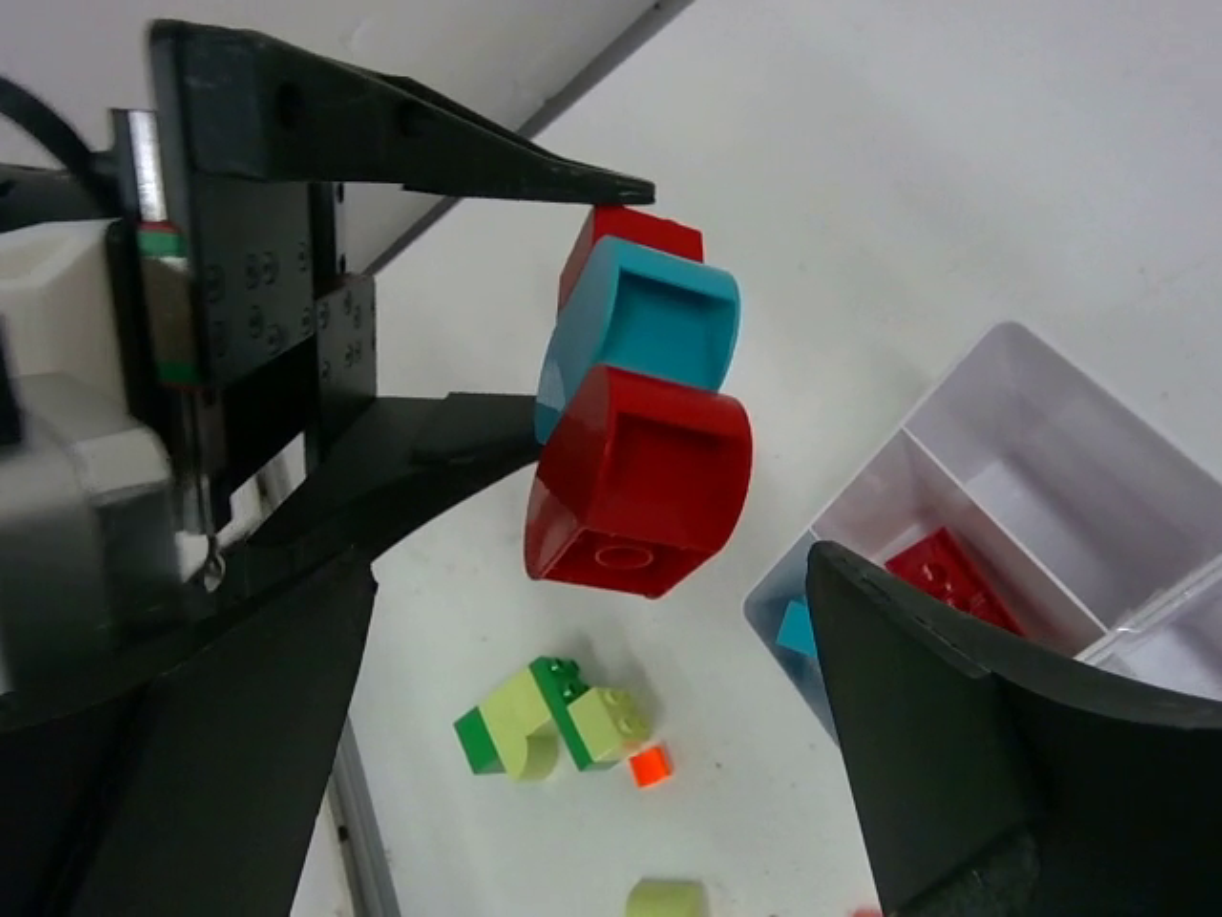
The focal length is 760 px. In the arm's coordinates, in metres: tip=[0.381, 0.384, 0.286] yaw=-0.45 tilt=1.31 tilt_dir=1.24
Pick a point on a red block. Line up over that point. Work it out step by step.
Red block: at (642, 476)
Spot straight below the gripper: (655, 597)
Offset right in the picture: about 0.011 m
Offset up in the picture: about 0.015 m
Picture right, in the arm's axes = (cos(yaw), sin(yaw)) = (cos(-0.45), sin(-0.45)) = (0.900, -0.435)
Picture up, in the arm's axes = (-sin(yaw), cos(yaw)) = (0.435, 0.900)
Move = offset right * picture right + offset up * picture up = 0.011 * (0.900, -0.435) + 0.015 * (0.435, 0.900) = (0.016, 0.009) m
Target = tip + move = (0.381, 0.384) + (0.016, 0.009) = (0.397, 0.393) m
Distance to move = sqrt(0.016^2 + 0.009^2) = 0.018 m
Lined up already (within 0.02 m)? 0.018 < 0.02, so yes
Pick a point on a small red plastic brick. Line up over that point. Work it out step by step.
Small red plastic brick: at (936, 564)
Spot straight below the gripper: (655, 597)
Offset right in the picture: about 0.055 m
Offset up in the picture: about 0.049 m
Picture right, in the arm's axes = (cos(yaw), sin(yaw)) = (cos(-0.45), sin(-0.45)) = (0.900, -0.435)
Picture up, in the arm's axes = (-sin(yaw), cos(yaw)) = (0.435, 0.900)
Move = offset right * picture right + offset up * picture up = 0.055 * (0.900, -0.435) + 0.049 * (0.435, 0.900) = (0.071, 0.020) m
Target = tip + move = (0.381, 0.384) + (0.071, 0.020) = (0.452, 0.404) m
Distance to move = sqrt(0.071^2 + 0.020^2) = 0.074 m
Lined up already (within 0.02 m)? 0.074 >= 0.02, so no
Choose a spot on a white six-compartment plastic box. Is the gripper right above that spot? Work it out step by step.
White six-compartment plastic box: at (1083, 516)
Spot straight below the gripper: (655, 597)
Offset right in the picture: about 0.118 m
Offset up in the picture: about 0.065 m
Picture right, in the arm's axes = (cos(yaw), sin(yaw)) = (cos(-0.45), sin(-0.45)) = (0.900, -0.435)
Picture up, in the arm's axes = (-sin(yaw), cos(yaw)) = (0.435, 0.900)
Move = offset right * picture right + offset up * picture up = 0.118 * (0.900, -0.435) + 0.065 * (0.435, 0.900) = (0.134, 0.007) m
Target = tip + move = (0.381, 0.384) + (0.134, 0.007) = (0.515, 0.391) m
Distance to move = sqrt(0.134^2 + 0.007^2) = 0.134 m
Lined up (within 0.02 m)? 0.134 >= 0.02, so no
